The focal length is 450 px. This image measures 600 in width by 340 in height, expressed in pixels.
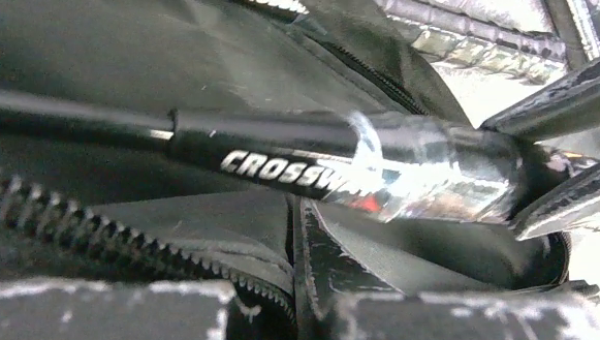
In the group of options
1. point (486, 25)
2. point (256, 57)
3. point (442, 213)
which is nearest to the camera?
point (442, 213)

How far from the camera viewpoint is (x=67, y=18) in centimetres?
13.5

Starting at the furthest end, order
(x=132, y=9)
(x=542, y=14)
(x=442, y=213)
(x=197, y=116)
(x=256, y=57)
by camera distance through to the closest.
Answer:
(x=542, y=14) → (x=256, y=57) → (x=132, y=9) → (x=442, y=213) → (x=197, y=116)

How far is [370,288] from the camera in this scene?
76mm

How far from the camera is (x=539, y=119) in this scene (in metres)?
0.112

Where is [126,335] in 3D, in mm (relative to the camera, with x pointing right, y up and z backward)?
(-12, -12, -32)

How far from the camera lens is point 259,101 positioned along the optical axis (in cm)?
18.3

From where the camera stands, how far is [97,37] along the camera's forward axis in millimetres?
141

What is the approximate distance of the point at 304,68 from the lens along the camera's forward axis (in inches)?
7.38

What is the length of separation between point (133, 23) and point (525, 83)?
0.224 m

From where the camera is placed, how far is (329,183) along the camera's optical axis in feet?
0.273

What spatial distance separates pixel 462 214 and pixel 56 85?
0.409 feet

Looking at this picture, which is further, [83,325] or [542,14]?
[542,14]

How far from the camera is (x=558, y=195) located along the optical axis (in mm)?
108

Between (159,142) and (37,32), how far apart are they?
9.2 centimetres

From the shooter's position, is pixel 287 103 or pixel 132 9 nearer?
pixel 132 9

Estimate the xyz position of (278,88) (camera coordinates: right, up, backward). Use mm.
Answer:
(-9, 34, -186)

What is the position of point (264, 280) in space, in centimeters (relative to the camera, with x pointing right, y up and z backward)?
(-0.6, -2.0, -8.1)

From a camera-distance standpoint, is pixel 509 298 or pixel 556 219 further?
pixel 556 219

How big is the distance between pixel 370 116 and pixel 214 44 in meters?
0.096

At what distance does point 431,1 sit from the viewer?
0.706 feet
